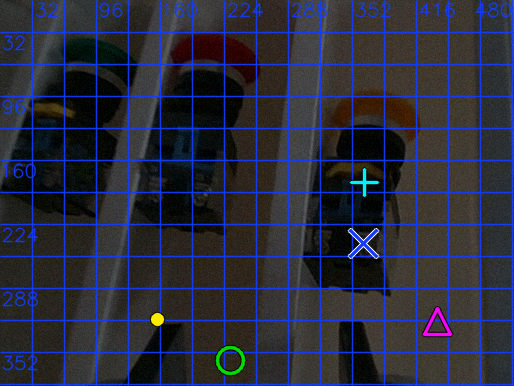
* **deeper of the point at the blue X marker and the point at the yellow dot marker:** the point at the yellow dot marker
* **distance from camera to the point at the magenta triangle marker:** 0.209 metres
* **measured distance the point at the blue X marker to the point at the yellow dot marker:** 0.083 metres
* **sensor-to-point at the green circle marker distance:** 0.211 metres
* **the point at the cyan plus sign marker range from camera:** 0.187 metres
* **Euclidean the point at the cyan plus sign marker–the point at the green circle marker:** 0.086 metres
